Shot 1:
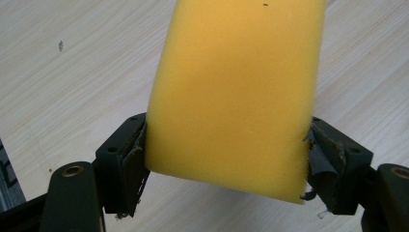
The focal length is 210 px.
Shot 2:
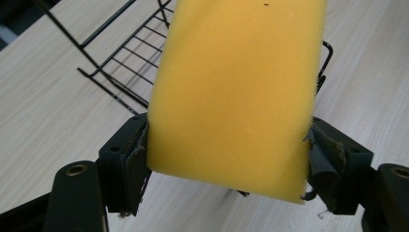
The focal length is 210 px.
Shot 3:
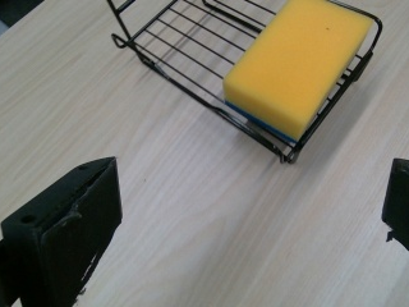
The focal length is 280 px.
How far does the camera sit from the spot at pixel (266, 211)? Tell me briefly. 22.9 cm from the camera.
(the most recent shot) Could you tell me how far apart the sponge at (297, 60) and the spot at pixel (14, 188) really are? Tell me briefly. approx 28.0 cm
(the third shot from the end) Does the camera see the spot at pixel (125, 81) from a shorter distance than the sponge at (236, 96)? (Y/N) N
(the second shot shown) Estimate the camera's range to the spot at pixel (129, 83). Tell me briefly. It's about 25.6 cm away.
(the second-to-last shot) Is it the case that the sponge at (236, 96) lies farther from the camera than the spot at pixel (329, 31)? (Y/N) N
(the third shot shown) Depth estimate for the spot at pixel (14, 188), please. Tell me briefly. The spot at pixel (14, 188) sits about 27.7 cm away.
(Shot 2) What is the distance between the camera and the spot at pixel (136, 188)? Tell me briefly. 7.6 cm or so.
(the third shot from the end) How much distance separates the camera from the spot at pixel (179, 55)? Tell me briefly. Close to 8.9 cm.
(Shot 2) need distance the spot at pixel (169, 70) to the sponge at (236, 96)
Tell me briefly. Close to 3.1 cm.
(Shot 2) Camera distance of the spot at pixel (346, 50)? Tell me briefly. Looks like 24.0 cm.
